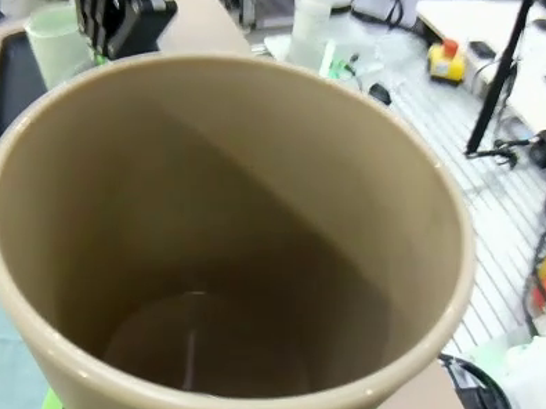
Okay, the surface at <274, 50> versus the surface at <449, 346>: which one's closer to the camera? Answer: the surface at <449, 346>
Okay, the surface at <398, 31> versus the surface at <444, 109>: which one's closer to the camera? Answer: the surface at <444, 109>
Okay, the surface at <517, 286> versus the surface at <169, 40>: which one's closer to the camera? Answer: the surface at <517, 286>
